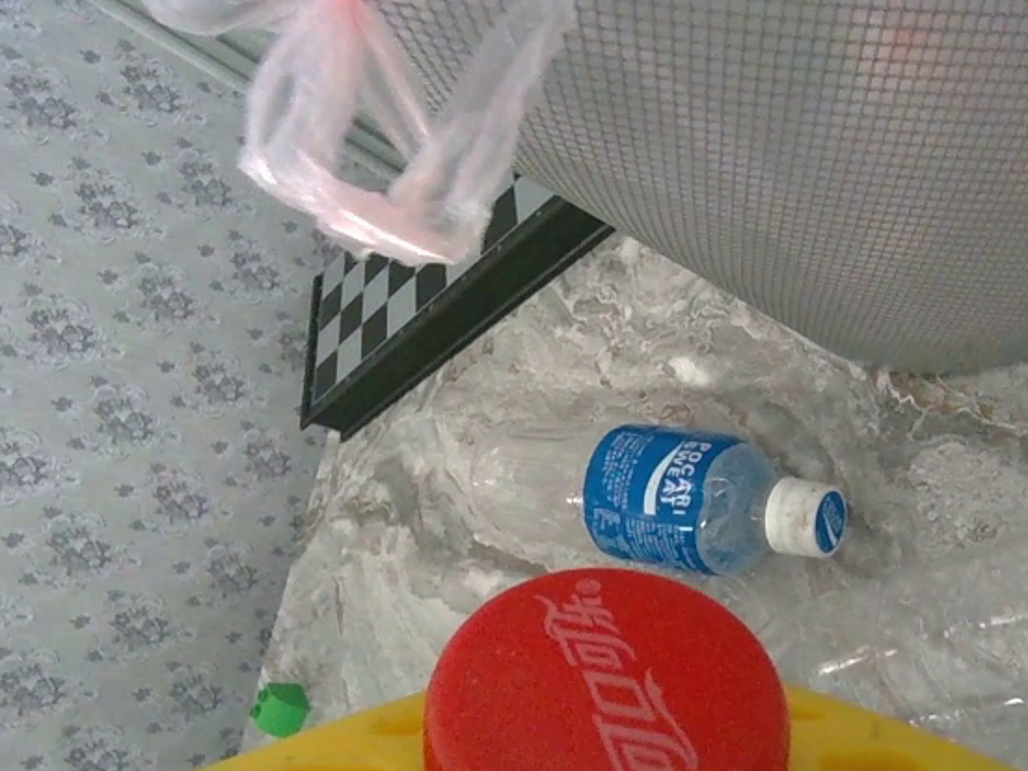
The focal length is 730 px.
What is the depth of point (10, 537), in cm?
58.1
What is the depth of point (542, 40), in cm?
11.2
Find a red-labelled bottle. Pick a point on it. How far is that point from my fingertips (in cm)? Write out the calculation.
Where the fingertips would meet: at (595, 717), depth ≈ 9.3 cm
Red-labelled bottle: at (608, 716), depth ≈ 6.2 cm
Ahead = object depth - fingertip depth = 6.2 - 9.3 = -3.1 cm
Right of the fingertips ≈ 0.1 cm
Down from the fingertips ≈ -1.2 cm
Straight-line distance = √(ahead² + right² + down²) = √((-3.1)² + 0.1² + (-1.2)²) = 3.3 cm
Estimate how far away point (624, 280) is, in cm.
46.0
